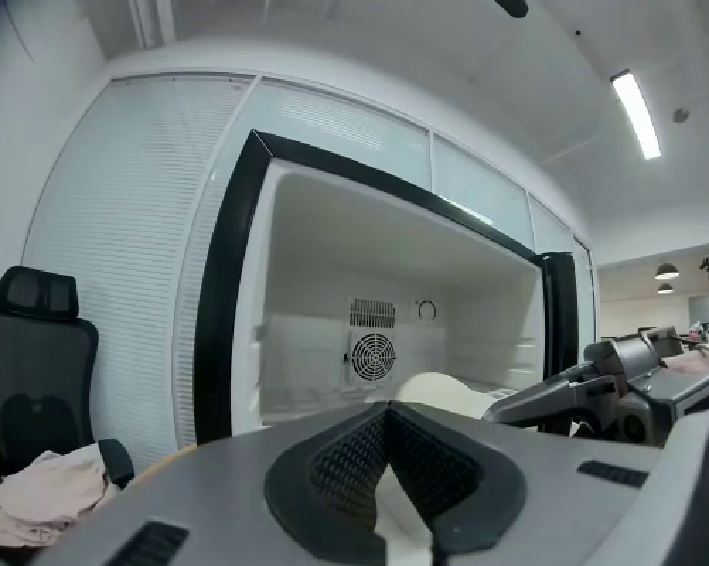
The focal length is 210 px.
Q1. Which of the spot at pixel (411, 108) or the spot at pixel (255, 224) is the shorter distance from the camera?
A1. The spot at pixel (255, 224)

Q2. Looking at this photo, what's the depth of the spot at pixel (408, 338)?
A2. 37.9 cm

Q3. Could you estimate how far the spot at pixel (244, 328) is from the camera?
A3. 11.1 cm

